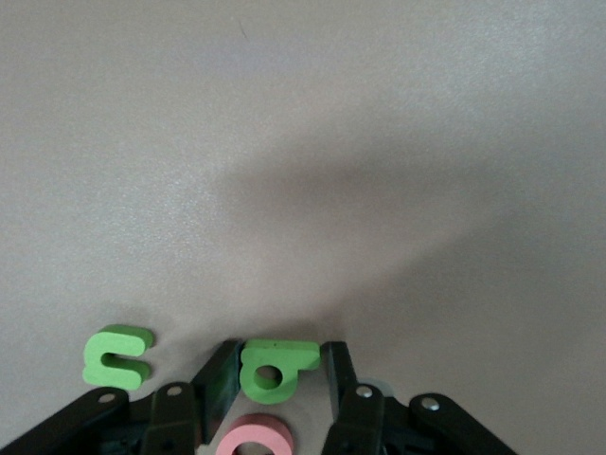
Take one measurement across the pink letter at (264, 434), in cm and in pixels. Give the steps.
Physical span ≈ 2.7 cm
Edges: (225, 434), (291, 434)
Span in pixels = 291 - 225 = 66 px
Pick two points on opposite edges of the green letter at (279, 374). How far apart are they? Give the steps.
Physical span ≈ 2.5 cm
Edges: (278, 403), (281, 340)
Span in pixels = √((281 - 278)² + (403 - 340)²) = 63 px
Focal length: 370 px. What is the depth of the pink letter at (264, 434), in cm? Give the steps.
Distance from the camera = focal length · physical span / span in pixels = 370 · 2.7 / 66 = 15.1 cm
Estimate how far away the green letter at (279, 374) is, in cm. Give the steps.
Distance from the camera = focal length · physical span / span in pixels = 370 · 2.5 / 63 = 14.7 cm
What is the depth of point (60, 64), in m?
0.143
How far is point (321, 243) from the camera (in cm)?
15.1
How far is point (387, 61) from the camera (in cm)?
14.4
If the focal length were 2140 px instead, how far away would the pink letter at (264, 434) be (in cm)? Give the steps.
Distance from the camera = focal length · physical span / span in pixels = 2140 · 2.7 / 66 = 87.5 cm
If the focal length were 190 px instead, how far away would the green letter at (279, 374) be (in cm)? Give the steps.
Distance from the camera = focal length · physical span / span in pixels = 190 · 2.5 / 63 = 7.5 cm
